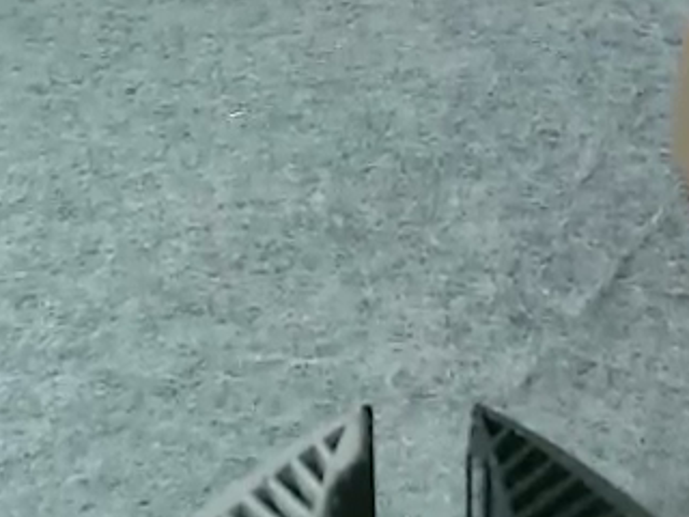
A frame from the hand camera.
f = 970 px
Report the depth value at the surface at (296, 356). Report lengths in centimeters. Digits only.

28.6

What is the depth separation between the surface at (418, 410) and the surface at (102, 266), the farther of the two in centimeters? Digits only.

5.7

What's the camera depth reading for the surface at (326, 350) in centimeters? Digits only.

28.4

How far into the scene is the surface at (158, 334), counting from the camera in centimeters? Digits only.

30.2

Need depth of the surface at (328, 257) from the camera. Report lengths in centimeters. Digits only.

30.7

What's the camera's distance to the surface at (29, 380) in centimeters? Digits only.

30.0

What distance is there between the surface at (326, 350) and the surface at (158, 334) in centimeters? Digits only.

5.3

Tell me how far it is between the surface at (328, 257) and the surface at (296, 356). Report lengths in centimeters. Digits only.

3.7

